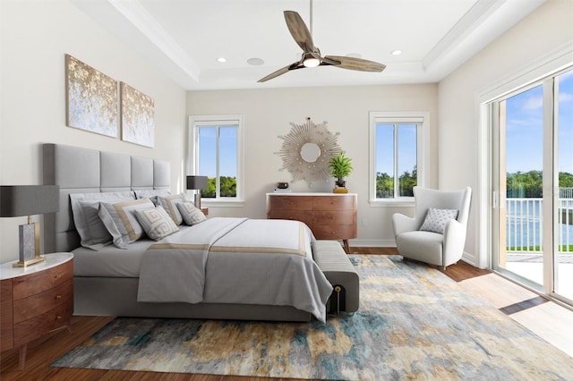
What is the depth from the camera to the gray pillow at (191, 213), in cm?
320.1
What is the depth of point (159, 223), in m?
2.443
